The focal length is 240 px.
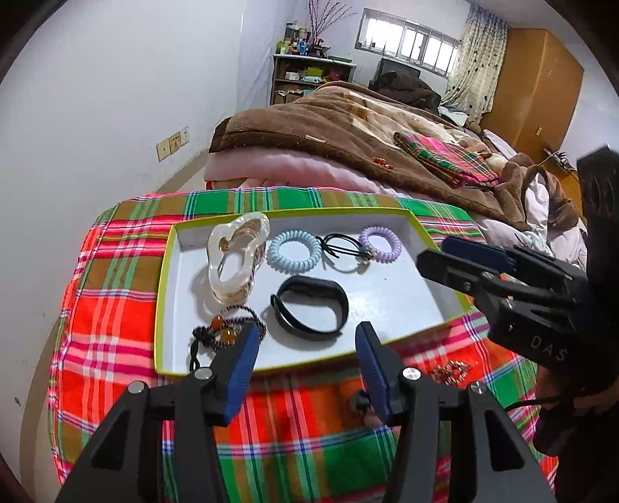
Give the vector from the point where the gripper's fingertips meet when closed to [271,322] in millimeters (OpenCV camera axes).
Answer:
(-29, 13, 65)

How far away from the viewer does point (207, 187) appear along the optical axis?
531mm

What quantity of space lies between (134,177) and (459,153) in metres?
1.343

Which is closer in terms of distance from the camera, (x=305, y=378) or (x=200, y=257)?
(x=305, y=378)

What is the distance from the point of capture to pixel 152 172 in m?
0.867

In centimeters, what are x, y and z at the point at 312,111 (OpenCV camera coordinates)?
(1.9, -40.7, 53.2)

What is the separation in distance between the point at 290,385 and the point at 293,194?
9.23 inches

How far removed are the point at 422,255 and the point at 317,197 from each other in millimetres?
207

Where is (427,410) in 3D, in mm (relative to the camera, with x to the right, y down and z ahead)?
(37, 44, 56)

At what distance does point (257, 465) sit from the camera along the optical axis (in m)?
0.122

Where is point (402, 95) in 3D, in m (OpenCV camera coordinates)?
(0.867, -1.524, 1.589)

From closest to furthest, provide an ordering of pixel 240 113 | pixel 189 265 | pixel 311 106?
1. pixel 189 265
2. pixel 240 113
3. pixel 311 106

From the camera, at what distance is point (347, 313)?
0.647 feet

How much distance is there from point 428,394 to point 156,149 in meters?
1.202

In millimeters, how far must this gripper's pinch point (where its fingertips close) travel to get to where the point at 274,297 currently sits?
63

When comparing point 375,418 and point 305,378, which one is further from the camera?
point 305,378

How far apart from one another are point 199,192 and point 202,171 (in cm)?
113.3

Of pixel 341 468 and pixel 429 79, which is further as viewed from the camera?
pixel 429 79

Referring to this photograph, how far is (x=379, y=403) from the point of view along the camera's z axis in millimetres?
72

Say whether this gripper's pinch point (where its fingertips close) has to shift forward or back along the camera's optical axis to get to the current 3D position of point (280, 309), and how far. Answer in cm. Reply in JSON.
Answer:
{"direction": "forward", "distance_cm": 5.6}

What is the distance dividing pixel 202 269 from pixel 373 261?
180 millimetres

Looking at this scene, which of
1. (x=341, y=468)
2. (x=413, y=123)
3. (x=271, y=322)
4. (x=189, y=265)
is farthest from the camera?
(x=413, y=123)

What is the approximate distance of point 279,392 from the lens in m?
0.161

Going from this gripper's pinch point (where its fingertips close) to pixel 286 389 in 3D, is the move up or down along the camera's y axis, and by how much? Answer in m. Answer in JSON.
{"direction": "down", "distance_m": 0.059}

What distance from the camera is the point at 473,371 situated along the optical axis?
182 millimetres

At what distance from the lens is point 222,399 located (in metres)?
0.067

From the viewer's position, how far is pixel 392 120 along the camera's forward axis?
0.769m
